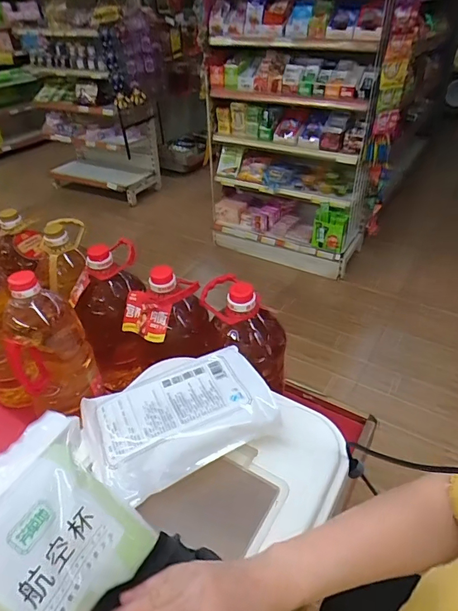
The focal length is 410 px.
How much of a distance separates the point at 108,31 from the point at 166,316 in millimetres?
2224

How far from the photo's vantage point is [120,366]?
942 millimetres

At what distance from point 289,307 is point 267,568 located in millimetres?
1953

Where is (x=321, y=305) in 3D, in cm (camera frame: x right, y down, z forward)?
(52.8, -0.2, 234.6)

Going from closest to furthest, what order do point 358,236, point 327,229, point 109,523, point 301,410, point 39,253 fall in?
point 109,523 < point 301,410 < point 39,253 < point 327,229 < point 358,236

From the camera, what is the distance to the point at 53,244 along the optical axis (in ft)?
2.91

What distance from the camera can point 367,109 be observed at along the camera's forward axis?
1959mm

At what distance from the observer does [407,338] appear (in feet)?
7.05

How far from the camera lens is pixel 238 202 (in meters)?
2.61

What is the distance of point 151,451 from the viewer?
48.8 cm

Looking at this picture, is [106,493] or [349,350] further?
[349,350]

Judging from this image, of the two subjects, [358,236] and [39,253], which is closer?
[39,253]

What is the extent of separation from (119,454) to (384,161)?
7.341ft

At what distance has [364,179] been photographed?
2.30 meters

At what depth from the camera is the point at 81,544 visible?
12.49 inches

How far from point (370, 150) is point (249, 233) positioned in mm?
852

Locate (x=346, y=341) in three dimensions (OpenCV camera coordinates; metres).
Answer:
(0.605, 0.185, 2.127)

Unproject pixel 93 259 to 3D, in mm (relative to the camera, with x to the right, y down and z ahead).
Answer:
(-265, -90, 808)

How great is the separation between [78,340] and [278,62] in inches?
63.41

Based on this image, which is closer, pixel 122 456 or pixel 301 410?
pixel 122 456

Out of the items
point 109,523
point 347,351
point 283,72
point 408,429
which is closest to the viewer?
point 109,523

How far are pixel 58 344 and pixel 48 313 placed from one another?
48mm

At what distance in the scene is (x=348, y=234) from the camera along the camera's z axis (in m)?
2.56
